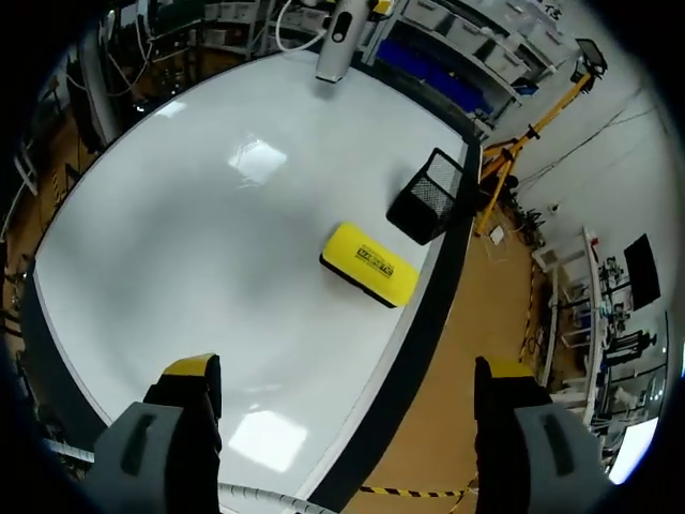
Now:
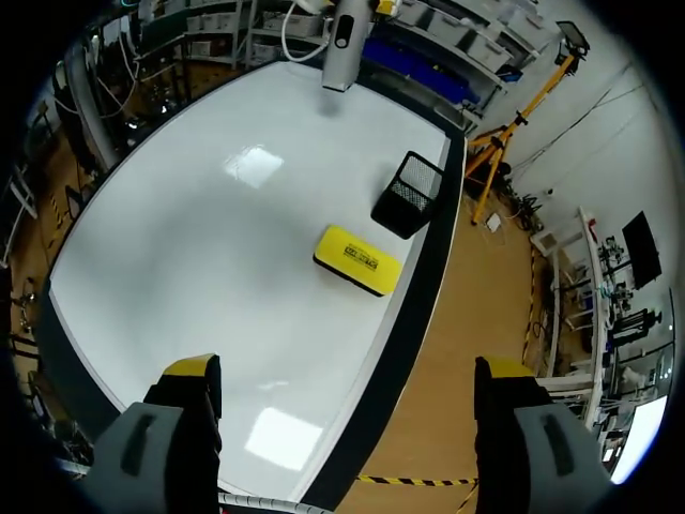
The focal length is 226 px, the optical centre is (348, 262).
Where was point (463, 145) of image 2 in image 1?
[479, 151]
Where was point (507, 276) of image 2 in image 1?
[507, 290]
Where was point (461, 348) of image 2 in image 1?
[457, 363]
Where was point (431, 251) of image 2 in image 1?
[447, 260]
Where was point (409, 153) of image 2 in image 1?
[435, 150]
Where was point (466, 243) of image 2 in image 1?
[468, 254]
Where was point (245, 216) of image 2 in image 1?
[246, 206]
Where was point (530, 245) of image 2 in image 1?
[531, 260]
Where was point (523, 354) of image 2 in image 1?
hidden
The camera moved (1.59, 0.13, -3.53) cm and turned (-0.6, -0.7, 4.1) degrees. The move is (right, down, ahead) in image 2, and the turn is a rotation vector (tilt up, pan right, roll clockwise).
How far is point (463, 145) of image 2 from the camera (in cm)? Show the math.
Same point in image 1: (479, 151)
Lens distortion: too large to triangulate
Depth by eye ≈ 54.5 cm
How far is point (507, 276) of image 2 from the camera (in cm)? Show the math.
Same point in image 1: (507, 290)
Lens distortion: too large to triangulate
Depth by eye ≈ 152.6 cm
